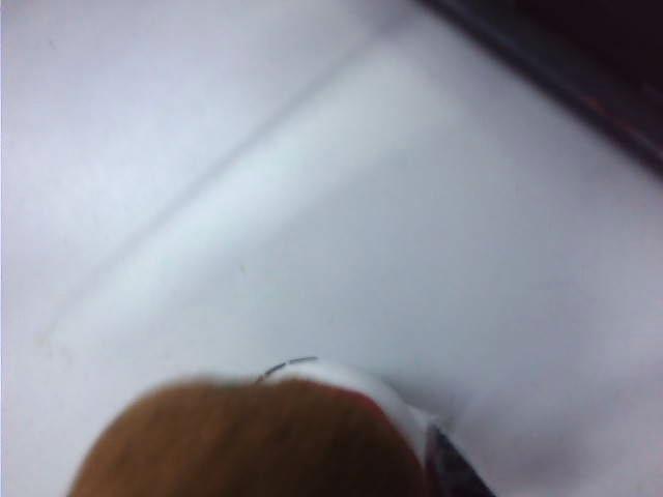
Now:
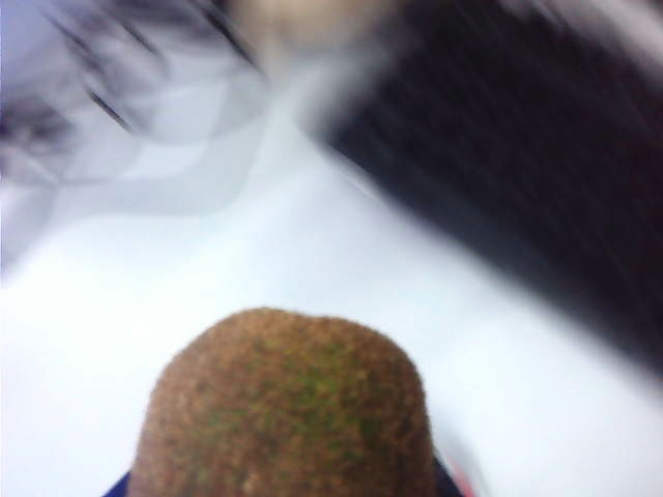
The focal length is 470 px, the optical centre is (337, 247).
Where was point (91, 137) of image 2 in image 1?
out of view
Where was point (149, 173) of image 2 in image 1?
out of view
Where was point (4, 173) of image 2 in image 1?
out of view
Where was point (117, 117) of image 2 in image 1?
out of view
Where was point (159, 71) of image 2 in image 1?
out of view
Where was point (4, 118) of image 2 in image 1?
out of view
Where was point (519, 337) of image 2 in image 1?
[497, 143]
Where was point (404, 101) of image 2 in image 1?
out of view
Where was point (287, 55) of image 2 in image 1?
out of view
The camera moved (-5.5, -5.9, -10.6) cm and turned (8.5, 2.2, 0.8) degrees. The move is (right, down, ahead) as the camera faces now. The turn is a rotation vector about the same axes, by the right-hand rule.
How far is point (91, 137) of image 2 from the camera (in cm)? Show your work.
In image 1: out of view, so can't triangulate
Depth by eye ≈ 31.5 cm
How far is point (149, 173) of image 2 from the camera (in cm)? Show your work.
In image 1: out of view, so can't triangulate
Depth by eye ≈ 30.4 cm
